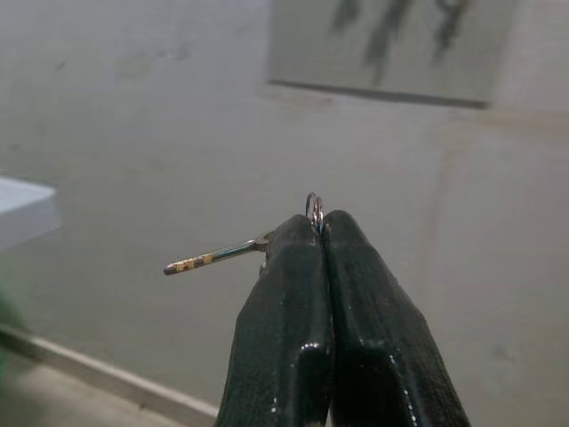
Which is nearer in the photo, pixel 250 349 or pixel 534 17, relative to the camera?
pixel 250 349

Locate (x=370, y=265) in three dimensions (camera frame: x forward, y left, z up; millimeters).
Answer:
(70, -17, -11)

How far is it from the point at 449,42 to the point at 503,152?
0.499 ft

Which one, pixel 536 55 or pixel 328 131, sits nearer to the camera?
pixel 536 55

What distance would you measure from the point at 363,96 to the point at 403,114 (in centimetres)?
5.8

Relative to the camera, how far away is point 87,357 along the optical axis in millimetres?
938

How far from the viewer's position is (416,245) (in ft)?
1.756

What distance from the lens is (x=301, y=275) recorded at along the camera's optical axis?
68 mm

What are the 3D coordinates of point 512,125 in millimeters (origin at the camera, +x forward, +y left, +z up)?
(438, -278, 103)

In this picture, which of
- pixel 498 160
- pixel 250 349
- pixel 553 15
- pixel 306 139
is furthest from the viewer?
pixel 306 139

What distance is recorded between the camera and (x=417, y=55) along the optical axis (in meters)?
0.439

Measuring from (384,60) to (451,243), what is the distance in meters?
0.270

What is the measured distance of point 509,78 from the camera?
42.0 centimetres

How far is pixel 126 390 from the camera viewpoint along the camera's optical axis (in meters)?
0.944

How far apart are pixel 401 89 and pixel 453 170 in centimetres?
12.8

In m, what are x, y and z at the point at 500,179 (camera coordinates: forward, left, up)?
(0.466, -0.280, 0.041)

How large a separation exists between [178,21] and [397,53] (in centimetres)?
32.5

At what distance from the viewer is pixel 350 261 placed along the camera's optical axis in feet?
0.232

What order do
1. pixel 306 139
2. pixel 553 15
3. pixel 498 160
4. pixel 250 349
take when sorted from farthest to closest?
pixel 306 139 > pixel 498 160 > pixel 553 15 > pixel 250 349

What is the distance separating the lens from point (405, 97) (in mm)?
463

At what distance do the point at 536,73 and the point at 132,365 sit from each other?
99.3cm

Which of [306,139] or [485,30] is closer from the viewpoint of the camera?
[485,30]

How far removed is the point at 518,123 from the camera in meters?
0.435
